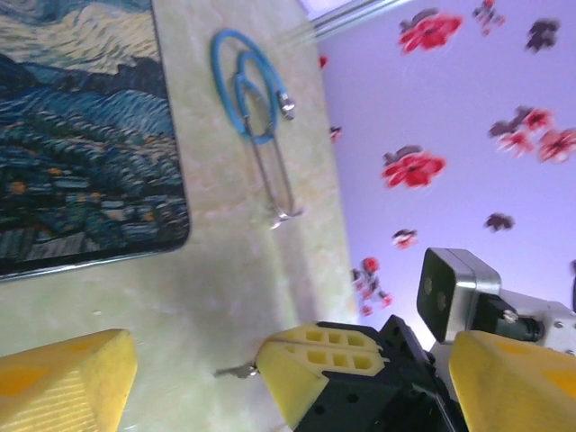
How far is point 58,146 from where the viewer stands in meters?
0.124

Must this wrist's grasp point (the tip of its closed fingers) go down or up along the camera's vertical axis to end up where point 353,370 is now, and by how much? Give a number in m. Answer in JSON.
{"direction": "down", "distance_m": 0.048}

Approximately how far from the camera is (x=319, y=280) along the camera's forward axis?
1.706 ft

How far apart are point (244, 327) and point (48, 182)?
0.253 metres

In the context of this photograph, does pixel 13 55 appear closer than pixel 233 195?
Yes

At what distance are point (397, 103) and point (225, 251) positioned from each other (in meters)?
0.546

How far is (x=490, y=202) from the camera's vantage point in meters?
0.634

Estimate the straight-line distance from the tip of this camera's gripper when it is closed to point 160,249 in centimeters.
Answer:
8.5

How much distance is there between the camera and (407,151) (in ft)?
2.313

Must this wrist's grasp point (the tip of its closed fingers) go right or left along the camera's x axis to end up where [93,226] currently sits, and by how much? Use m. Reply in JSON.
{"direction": "left", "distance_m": 0.073}

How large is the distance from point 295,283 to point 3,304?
0.320 metres

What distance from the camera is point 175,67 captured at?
32.1 centimetres

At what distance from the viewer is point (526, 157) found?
0.613 metres

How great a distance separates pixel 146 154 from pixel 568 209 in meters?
0.679

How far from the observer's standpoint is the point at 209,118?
35.2cm

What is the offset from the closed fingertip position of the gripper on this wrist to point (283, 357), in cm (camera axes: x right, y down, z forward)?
(-0.3, 4.3, 8.5)

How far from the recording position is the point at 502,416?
7.4 cm

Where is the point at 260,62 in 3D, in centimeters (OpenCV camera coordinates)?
(-3.6, -20.3, 46.8)

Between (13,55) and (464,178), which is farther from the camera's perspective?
(464,178)

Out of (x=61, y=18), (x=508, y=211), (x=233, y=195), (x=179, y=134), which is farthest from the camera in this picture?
(x=508, y=211)

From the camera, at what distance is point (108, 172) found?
5.48 inches

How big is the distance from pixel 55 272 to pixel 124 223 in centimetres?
3.2

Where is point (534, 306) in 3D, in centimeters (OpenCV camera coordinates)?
(11.1, 4.1, 15.8)

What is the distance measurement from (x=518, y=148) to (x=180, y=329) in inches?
25.11

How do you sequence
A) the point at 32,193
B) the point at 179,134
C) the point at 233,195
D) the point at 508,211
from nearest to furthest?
the point at 32,193, the point at 179,134, the point at 233,195, the point at 508,211

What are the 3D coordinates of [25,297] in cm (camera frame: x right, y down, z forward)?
(-13.5, 4.2, 18.0)

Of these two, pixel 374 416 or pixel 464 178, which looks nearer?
pixel 374 416
